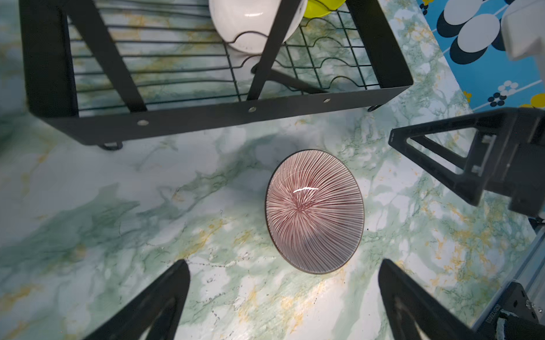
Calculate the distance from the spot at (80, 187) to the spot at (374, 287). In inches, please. 13.9 in
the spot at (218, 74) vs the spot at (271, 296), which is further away the spot at (218, 74)
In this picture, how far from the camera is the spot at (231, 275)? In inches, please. 8.5 in
